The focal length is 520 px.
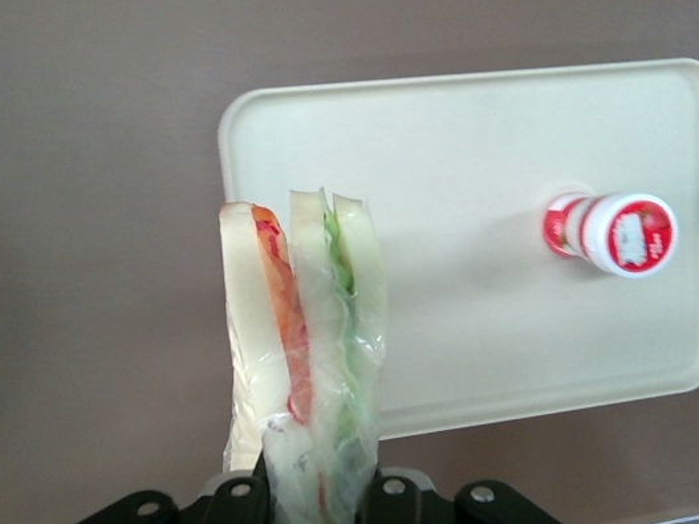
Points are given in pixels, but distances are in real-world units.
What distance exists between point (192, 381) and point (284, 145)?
185mm

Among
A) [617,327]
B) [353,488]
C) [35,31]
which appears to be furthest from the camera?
[617,327]

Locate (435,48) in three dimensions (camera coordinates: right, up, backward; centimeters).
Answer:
(6.2, 15.3, -36.5)

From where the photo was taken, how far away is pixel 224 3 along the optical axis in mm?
346

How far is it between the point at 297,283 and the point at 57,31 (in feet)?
0.997

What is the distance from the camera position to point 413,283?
38.6 cm

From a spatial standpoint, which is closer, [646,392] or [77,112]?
[77,112]

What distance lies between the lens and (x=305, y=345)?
0.453ft

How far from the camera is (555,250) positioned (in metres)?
0.388

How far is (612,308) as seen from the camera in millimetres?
408

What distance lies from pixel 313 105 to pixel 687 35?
0.290 meters

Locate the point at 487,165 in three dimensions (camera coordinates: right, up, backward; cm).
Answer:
(10.2, 7.2, -37.9)

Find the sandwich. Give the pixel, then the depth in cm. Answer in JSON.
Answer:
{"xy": [307, 329], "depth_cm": 14.0}

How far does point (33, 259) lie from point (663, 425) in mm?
509

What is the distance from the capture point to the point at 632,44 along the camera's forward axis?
38.0 cm

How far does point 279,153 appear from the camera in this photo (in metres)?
0.361

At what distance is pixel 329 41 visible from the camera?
35.6cm

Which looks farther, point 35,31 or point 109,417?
point 109,417
